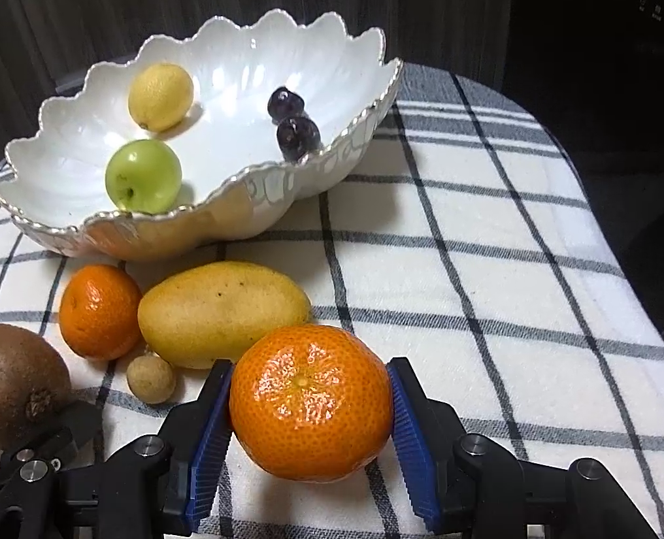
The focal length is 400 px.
* **camera-to-point at (320, 421) distance:** 9 centimeters
* **farthest of the point at (313, 339) and the cloth seen at (500, 336):** The cloth seen at (500, 336)
* **farther target (the point at (430, 382), the orange seen at (310, 401)):** The point at (430, 382)
